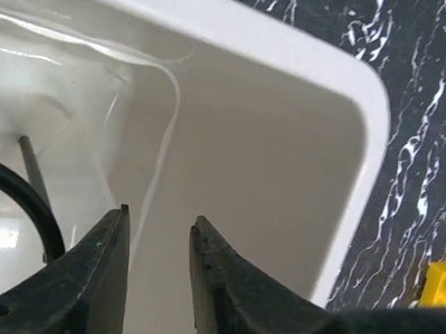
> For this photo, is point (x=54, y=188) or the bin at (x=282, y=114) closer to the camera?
the bin at (x=282, y=114)
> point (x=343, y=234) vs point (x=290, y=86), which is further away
point (x=343, y=234)
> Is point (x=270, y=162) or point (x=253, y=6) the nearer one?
point (x=270, y=162)
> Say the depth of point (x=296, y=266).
0.177 m
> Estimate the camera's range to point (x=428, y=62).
0.434 m
